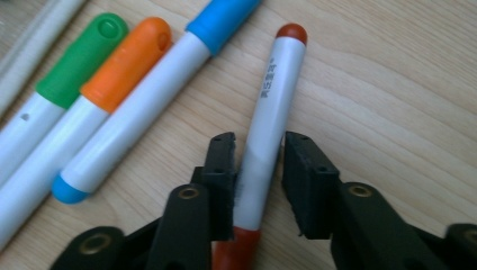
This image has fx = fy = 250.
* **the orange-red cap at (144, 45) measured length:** 1.8 inches
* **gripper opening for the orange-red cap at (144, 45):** 0.6 inches
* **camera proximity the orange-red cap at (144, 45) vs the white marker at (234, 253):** The white marker
